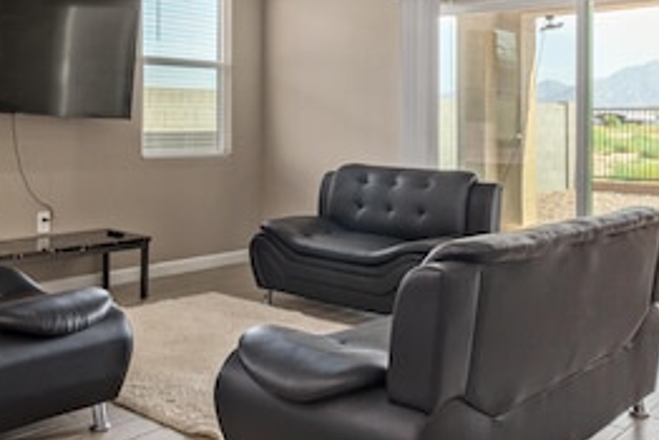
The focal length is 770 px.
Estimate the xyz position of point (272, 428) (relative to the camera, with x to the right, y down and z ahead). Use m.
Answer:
(-0.18, 0.61, 2.38)

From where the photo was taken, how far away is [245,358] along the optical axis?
2475mm

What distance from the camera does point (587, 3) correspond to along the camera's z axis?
495 cm

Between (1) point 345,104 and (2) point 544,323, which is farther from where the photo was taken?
(1) point 345,104

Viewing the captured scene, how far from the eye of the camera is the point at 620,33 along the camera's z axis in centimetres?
490

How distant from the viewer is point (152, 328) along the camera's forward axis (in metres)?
4.40

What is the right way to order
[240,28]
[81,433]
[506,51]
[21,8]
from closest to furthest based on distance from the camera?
[81,433]
[21,8]
[506,51]
[240,28]

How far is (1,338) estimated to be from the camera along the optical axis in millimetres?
2713

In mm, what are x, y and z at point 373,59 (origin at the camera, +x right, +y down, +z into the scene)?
(333, -1271, 5974)

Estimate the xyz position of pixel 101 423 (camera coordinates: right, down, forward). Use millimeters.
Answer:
(-895, 781, 3059)

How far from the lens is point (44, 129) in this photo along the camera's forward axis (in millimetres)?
5124

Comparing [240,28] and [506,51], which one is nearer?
[506,51]

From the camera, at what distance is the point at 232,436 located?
2516mm

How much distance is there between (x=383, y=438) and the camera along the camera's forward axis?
6.91 feet

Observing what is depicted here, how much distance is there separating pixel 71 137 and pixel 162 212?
0.99 meters

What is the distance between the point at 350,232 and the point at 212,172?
1561mm

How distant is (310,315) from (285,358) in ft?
8.41

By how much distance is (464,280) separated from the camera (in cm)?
204

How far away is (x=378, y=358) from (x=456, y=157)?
363 centimetres

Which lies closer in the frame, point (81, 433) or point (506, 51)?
point (81, 433)

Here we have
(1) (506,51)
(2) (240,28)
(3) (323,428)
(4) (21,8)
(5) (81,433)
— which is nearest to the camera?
(3) (323,428)

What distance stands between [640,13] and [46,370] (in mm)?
4003

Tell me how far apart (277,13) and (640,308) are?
4394mm
